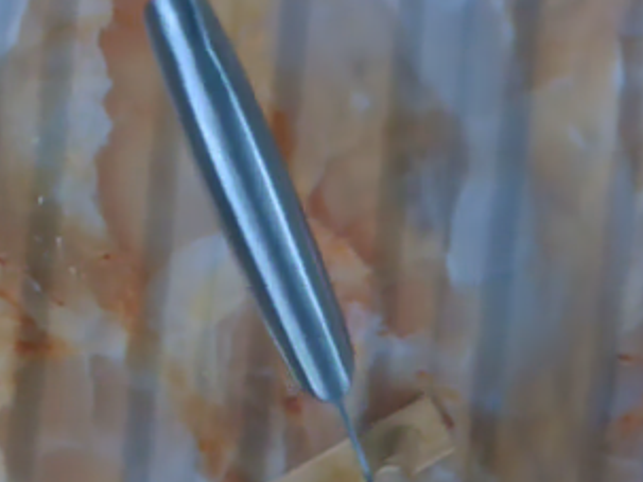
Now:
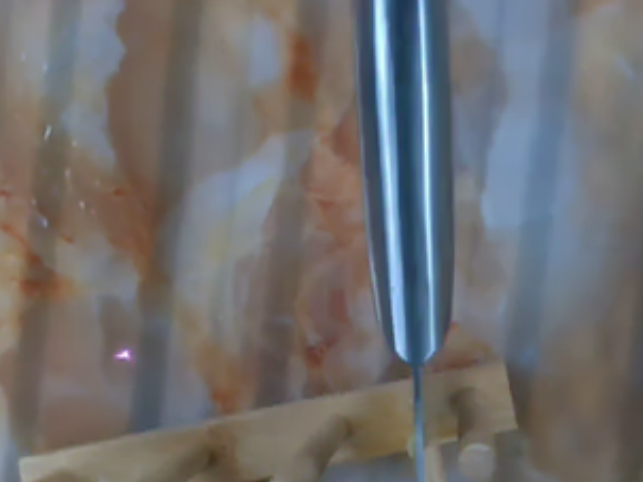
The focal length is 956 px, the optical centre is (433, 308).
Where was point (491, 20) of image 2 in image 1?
[452, 93]
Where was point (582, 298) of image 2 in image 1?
[542, 346]
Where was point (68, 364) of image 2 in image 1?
[62, 418]
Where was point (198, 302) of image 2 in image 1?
[184, 358]
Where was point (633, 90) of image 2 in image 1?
[583, 155]
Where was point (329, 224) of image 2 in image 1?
hidden
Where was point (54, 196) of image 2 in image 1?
[46, 261]
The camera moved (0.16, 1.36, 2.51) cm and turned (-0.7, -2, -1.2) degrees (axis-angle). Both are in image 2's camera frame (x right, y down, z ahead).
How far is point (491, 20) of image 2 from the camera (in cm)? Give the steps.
In image 1: (452, 93)
Lens distortion: small
Without the rotation = (452, 93) rotated by (0.7, 2, 1.2) degrees = (490, 81)
Parallax in y = 81 - 20 = 61 px
Pixels from centre = 81 - 308 = -227 px
Depth = (focal length * move down - pixels from centre * move ahead) / parallax = (956 * 1.36 - (-227) * 2.51) / 61 = (1300.16 - (-569.77)) / 61 = 1869.93 / 61 = 30.7 cm
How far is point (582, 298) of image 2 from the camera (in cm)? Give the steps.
In image 1: (542, 346)
Lens distortion: small
Without the rotation = (542, 346) rotated by (0.7, 2, 1.2) degrees = (575, 337)
Parallax in y = 337 - 298 = 39 px
Pixels from centre = 337 - 308 = 29 px
Depth = (focal length * move down - pixels from centre * move ahead) / parallax = (956 * 1.36 - 29 * 2.51) / 39 = (1300.16 - 72.79) / 39 = 1227.37 / 39 = 31.5 cm
